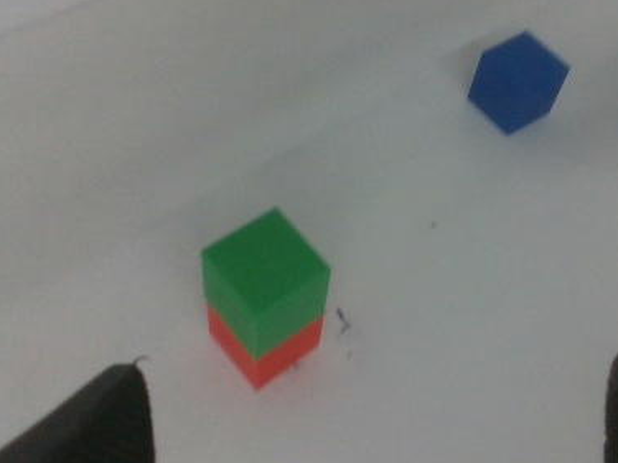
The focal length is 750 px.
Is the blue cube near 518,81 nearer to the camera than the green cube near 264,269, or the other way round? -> green cube
